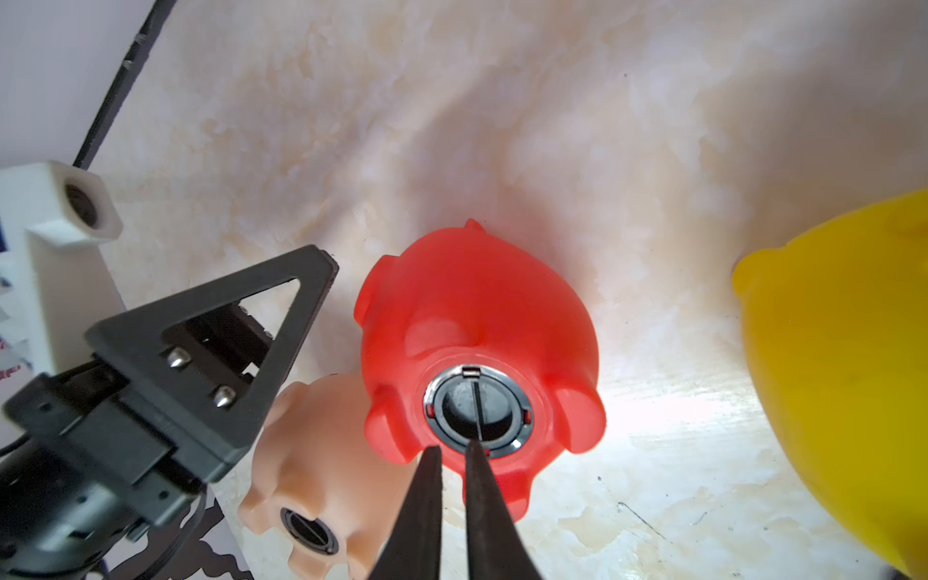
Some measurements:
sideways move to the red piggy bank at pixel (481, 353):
1.0 cm right.
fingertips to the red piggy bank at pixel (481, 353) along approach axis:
3.0 cm.
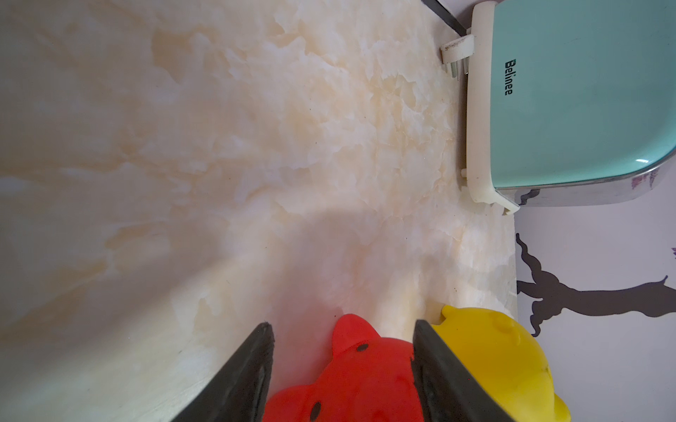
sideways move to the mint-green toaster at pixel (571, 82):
25.6 cm right.
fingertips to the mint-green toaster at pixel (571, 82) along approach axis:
22.7 cm.
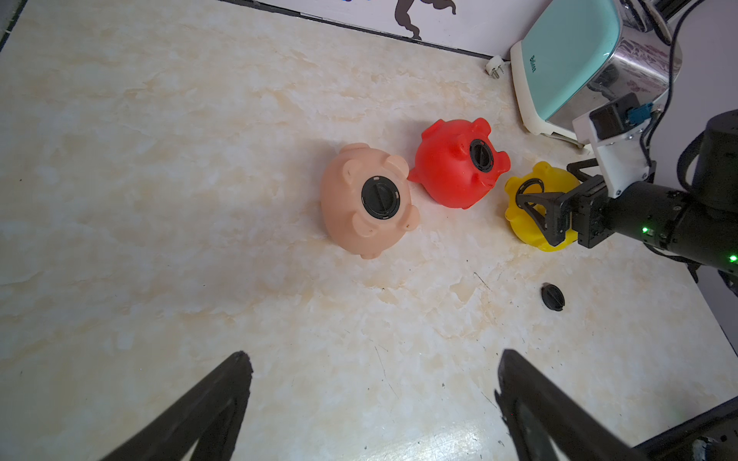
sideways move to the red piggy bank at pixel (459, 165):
10.8 cm right.
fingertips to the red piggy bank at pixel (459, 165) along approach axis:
25.3 cm.
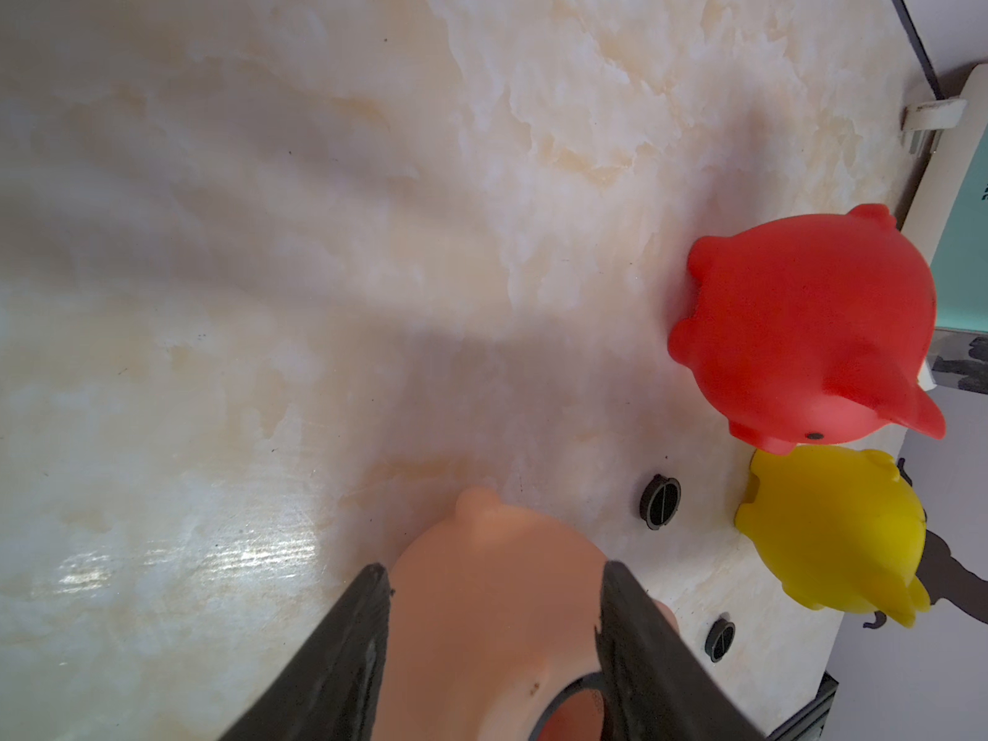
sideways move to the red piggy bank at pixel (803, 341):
14.4 cm right.
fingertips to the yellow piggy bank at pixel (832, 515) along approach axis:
15.3 cm.
